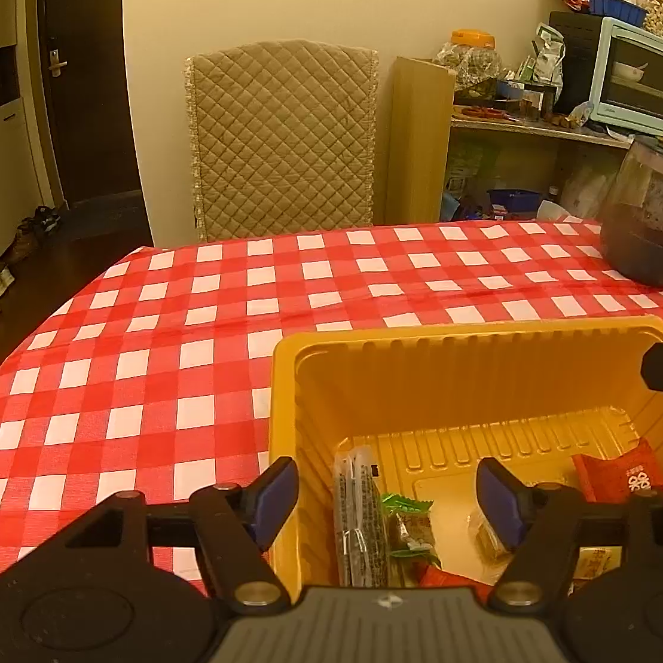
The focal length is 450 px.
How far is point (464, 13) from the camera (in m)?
0.95
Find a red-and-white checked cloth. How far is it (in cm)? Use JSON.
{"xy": [162, 338], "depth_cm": 33.6}
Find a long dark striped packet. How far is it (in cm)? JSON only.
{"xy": [359, 518], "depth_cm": 19.2}
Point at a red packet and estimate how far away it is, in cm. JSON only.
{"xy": [622, 473], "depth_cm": 23.6}
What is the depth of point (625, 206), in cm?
42.6
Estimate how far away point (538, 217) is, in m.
1.16
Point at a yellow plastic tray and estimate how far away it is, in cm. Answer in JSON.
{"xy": [461, 362], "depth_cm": 26.8}
